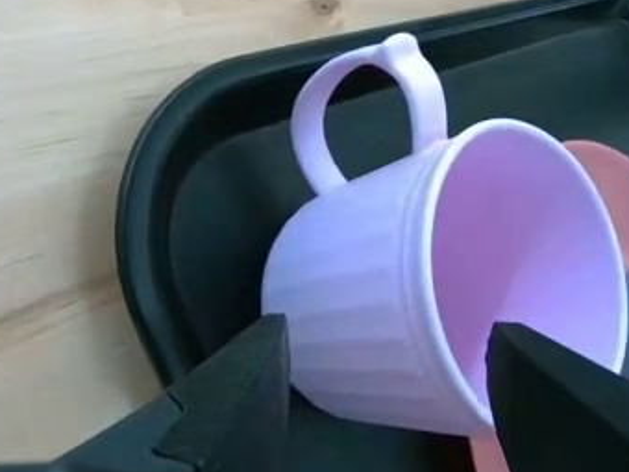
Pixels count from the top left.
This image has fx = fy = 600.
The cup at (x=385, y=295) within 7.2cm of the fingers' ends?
Yep
